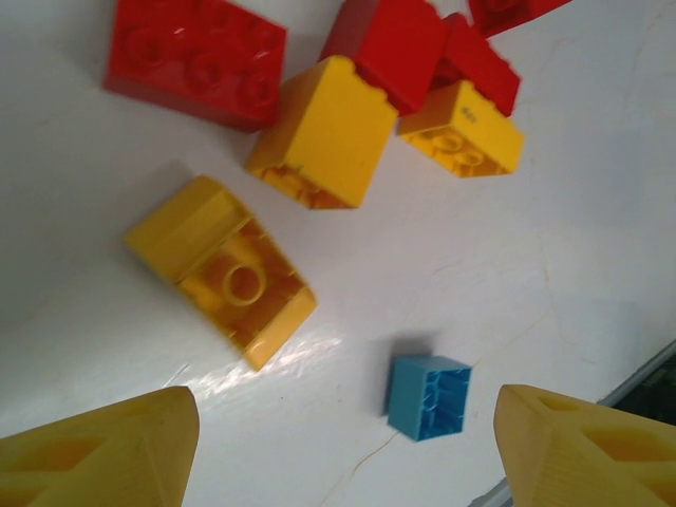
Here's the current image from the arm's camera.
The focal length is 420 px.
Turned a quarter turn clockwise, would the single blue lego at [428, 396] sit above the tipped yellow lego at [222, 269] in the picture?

no

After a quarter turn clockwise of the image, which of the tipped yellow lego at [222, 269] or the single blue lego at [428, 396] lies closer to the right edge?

the tipped yellow lego

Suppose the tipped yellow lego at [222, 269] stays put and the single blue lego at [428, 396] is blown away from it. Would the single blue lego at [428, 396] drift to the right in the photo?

yes

